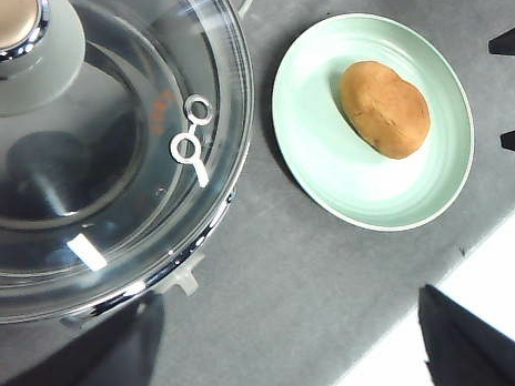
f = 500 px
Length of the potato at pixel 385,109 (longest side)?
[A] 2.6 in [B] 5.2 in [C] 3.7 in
C
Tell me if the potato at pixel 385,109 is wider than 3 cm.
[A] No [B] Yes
B
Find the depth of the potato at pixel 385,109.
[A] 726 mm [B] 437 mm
B
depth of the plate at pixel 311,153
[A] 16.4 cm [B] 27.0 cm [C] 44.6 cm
C
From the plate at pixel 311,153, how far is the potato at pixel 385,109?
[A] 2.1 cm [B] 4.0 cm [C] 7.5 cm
C
